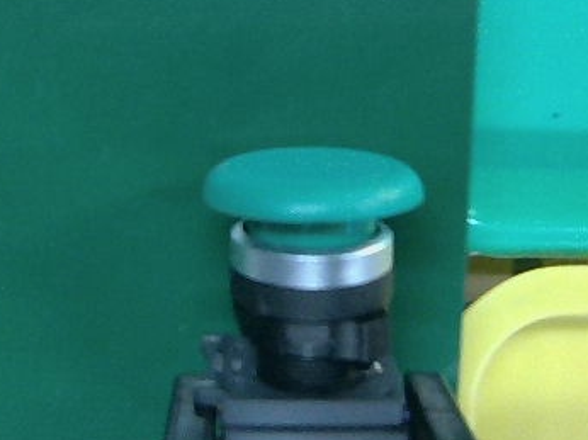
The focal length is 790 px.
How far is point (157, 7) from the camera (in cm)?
15.9
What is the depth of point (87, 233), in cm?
16.3
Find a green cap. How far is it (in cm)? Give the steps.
Position in the image: (305, 197)
Opposite edges: (204, 200), (422, 200)
Apparent span = 422 - 204 = 218 px
Physical span ≈ 4.2 cm
Depth = focal length · physical span / apparent span = 790 · 4.2 / 218 = 15.2 cm
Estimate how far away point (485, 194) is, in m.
0.229
